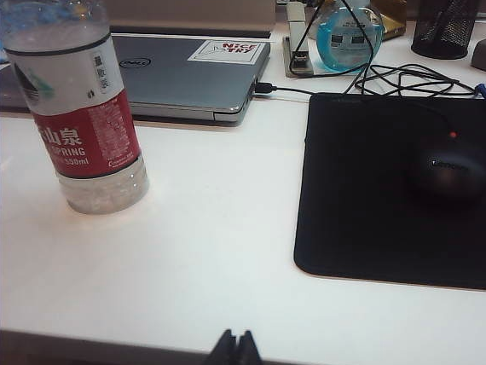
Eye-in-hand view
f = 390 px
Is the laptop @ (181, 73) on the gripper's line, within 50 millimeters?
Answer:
Nope
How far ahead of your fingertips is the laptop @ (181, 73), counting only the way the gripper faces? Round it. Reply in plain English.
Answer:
The forward distance from the fingertips along the gripper's pointing direction to the laptop @ (181, 73) is 0.42 meters.
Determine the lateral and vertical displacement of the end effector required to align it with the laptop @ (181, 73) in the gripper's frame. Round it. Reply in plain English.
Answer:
In the gripper's frame, pointing the fingers straight at the laptop @ (181, 73) calls for a shift of 0.12 meters left and 0.04 meters down.
